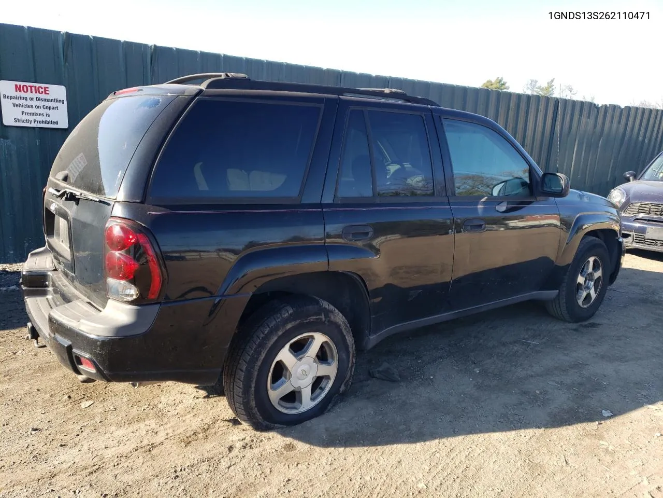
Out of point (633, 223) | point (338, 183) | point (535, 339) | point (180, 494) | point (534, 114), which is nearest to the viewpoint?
point (180, 494)

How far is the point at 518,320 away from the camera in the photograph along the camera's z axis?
491 cm

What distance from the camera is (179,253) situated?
2.34 metres

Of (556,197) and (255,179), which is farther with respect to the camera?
(556,197)

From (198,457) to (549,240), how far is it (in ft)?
11.1

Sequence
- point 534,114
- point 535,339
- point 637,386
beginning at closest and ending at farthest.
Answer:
point 637,386
point 535,339
point 534,114

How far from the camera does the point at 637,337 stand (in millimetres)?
4590

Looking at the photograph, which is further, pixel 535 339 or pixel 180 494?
pixel 535 339

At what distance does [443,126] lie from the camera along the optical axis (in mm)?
3637

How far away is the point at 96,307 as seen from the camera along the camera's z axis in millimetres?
2555

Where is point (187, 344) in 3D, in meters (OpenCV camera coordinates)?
(-0.75, 0.50, 2.48)

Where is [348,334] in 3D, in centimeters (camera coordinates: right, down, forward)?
(11, 55, 309)

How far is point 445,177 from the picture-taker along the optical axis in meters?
3.55

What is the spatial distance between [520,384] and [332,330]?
162 centimetres

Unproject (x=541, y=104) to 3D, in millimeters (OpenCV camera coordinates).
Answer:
(4520, -3123, 10273)

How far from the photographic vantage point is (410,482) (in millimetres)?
2537

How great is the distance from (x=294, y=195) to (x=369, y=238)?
576mm

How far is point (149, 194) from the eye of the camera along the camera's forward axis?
2340 millimetres

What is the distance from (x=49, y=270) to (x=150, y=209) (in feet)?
4.35

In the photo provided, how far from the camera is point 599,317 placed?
5129mm

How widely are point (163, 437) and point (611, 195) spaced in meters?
8.51

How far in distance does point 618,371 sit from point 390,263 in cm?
224

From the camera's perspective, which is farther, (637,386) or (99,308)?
(637,386)
